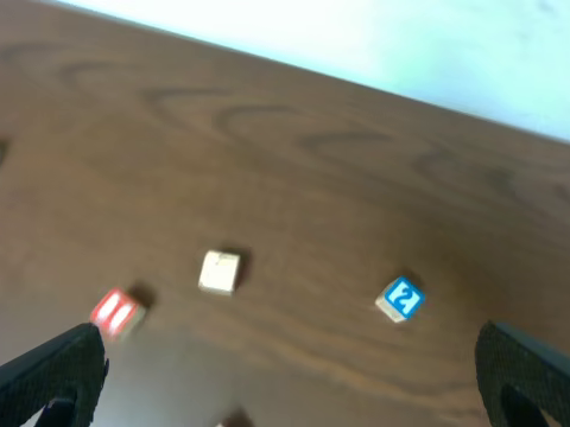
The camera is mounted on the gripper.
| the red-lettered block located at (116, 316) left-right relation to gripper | left |
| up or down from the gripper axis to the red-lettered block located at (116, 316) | down |
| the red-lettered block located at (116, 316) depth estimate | 0.338 m |
